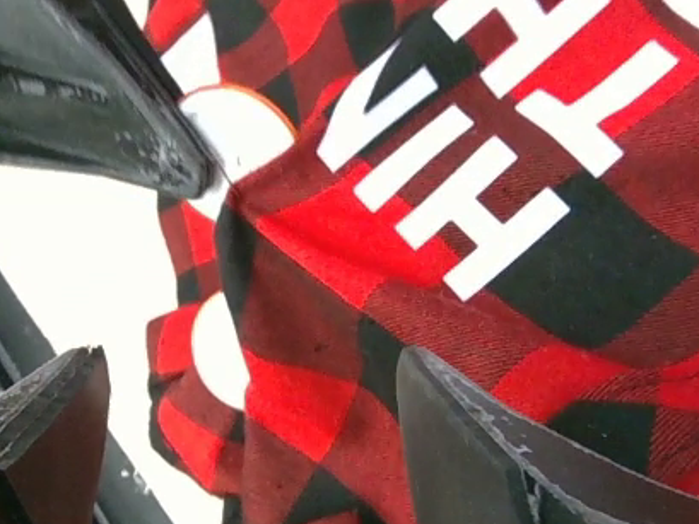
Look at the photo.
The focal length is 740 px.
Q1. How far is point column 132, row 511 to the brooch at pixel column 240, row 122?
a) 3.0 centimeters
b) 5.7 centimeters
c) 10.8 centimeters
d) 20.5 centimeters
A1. d)

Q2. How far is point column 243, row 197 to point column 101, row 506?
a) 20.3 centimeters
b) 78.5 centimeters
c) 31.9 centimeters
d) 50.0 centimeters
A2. a)

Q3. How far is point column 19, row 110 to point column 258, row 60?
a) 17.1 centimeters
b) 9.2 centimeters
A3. a)

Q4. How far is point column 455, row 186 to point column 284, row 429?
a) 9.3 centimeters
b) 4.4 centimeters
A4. a)

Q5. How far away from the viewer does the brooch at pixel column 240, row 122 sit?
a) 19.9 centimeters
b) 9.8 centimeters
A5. a)

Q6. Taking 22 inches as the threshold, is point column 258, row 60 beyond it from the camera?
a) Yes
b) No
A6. b)

